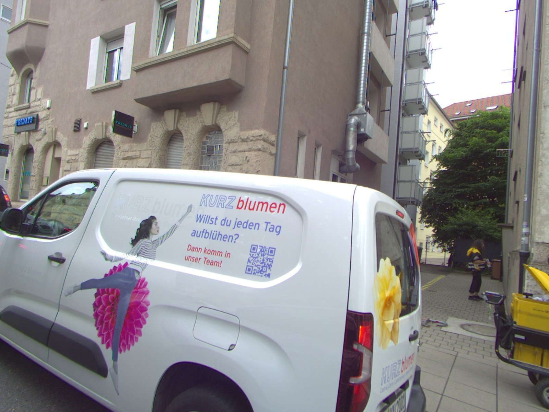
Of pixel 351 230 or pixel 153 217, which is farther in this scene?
pixel 153 217

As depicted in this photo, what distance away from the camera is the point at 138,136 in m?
10.3

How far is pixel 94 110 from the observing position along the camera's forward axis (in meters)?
11.9

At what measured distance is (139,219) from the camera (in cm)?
230

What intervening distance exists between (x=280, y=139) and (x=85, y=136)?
786 centimetres

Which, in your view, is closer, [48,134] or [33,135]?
[48,134]

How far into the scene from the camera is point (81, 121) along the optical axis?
12.3 metres

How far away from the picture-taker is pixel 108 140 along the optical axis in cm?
1153

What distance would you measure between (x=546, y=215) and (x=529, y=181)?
2071 millimetres

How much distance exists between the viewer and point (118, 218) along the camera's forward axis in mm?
2397

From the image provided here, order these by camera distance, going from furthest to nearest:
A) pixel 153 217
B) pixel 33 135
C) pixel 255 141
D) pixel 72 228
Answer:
pixel 33 135, pixel 255 141, pixel 72 228, pixel 153 217

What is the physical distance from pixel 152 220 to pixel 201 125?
706 centimetres

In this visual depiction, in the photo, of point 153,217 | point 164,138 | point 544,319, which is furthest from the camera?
point 164,138

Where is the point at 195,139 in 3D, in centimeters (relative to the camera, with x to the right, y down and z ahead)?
(-207, -166, 895)

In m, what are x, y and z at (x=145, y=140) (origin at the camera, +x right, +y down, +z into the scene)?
(-3.78, -1.83, 10.12)

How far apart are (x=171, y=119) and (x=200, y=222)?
8140 mm

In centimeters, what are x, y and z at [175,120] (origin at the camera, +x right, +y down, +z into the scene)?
(-271, -224, 941)

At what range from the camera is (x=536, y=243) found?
4847 millimetres

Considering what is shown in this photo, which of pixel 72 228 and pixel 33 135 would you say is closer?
pixel 72 228

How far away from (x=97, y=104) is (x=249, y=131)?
690 centimetres

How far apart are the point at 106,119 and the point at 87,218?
33.4 ft

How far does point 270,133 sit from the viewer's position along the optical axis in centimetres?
784

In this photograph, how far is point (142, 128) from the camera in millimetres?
10295
